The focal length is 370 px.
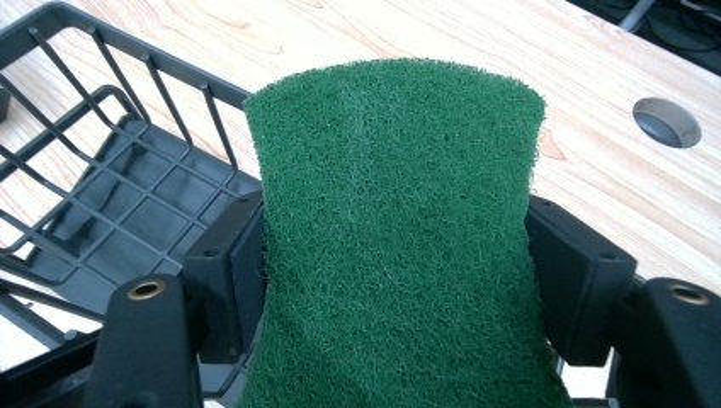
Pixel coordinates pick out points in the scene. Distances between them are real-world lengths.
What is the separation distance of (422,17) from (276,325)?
1.021 feet

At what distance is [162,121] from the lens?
0.245 m

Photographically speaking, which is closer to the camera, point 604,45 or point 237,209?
point 237,209

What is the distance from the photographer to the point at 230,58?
277 mm

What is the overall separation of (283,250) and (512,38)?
31.5cm

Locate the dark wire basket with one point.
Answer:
(102, 220)

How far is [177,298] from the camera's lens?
0.204 ft

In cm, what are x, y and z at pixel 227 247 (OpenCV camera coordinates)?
(-2.5, 0.8, 6.9)

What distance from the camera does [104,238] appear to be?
156 mm

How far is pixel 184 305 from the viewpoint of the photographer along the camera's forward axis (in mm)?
61

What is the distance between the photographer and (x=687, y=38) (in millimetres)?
1495

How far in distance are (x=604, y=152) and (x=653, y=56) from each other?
0.132 metres

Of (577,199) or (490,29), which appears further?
(490,29)

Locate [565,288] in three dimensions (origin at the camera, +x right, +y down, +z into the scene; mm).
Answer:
(40, 16, 71)

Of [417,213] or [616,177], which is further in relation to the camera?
[616,177]

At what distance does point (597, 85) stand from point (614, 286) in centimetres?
29.1

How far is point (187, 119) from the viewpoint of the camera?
0.811 ft

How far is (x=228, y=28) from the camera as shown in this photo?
0.961 ft
